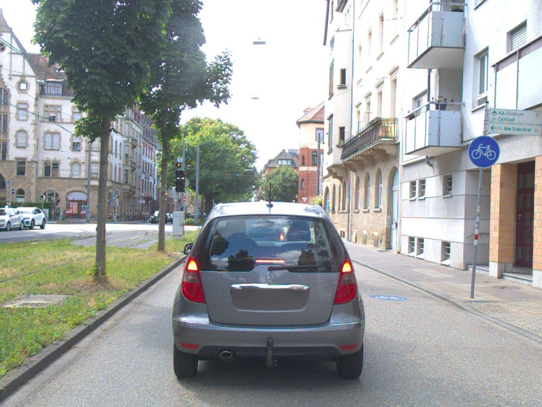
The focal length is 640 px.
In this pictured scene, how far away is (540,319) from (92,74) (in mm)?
8383

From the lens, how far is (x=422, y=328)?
899cm

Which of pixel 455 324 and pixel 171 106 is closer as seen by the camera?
pixel 455 324

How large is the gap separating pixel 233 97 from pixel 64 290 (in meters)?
11.0

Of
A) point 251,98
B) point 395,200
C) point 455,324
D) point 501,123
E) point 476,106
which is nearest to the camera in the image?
point 455,324

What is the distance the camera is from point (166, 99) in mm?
20208

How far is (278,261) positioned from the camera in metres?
5.59

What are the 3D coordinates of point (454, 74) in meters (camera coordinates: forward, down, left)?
(22.06, -4.19, -6.26)

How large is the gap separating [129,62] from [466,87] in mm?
11510

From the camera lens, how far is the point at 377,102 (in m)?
32.4

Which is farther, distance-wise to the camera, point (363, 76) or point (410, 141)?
point (363, 76)

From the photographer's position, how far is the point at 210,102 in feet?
69.3

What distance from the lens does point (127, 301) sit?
35.1ft

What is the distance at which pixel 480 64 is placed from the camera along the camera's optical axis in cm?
1861

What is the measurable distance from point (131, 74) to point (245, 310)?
6949 millimetres

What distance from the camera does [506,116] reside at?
12.3 m

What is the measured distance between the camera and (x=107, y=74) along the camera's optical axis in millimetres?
11177

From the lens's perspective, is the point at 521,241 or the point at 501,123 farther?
the point at 521,241

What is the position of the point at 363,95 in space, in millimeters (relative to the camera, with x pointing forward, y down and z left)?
(36375, -5815, -5216)

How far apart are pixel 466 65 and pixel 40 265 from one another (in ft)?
43.5

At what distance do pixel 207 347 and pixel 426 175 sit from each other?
18.9 meters

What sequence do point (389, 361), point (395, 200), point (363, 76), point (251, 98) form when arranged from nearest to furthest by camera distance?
point (389, 361) → point (395, 200) → point (363, 76) → point (251, 98)

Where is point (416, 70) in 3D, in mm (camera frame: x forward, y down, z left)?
(25136, -4906, -5649)
